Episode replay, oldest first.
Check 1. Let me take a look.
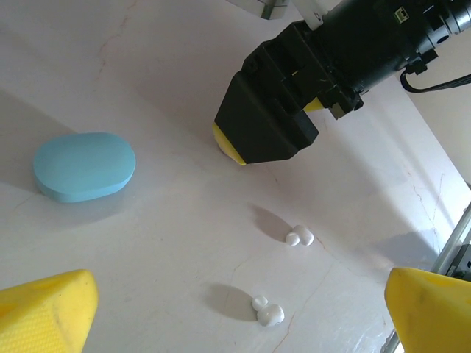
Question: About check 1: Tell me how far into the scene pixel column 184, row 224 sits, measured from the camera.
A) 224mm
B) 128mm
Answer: A)

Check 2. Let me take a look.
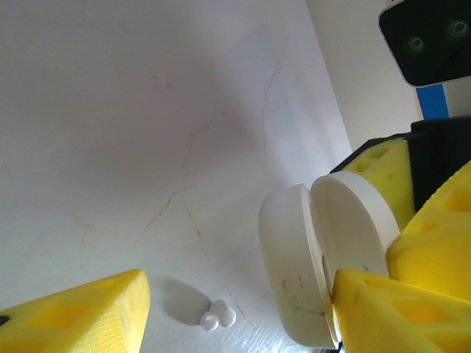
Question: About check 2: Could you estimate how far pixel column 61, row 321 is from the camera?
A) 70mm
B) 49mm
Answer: A)

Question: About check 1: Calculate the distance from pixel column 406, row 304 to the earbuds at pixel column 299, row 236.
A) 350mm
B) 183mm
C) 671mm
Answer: B)

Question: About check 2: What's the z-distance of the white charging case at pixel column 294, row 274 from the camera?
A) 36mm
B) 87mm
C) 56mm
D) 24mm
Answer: B)

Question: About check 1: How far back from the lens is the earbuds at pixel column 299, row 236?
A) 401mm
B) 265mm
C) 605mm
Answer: B)

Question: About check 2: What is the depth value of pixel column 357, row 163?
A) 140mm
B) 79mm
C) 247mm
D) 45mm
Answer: A)

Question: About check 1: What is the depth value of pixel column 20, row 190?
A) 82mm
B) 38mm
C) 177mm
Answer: C)

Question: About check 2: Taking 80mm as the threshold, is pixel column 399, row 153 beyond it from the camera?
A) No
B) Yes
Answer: B)

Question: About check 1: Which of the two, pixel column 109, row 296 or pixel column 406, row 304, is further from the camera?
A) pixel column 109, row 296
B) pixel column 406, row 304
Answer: A)

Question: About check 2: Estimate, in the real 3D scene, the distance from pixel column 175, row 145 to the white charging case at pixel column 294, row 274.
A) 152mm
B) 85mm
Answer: A)

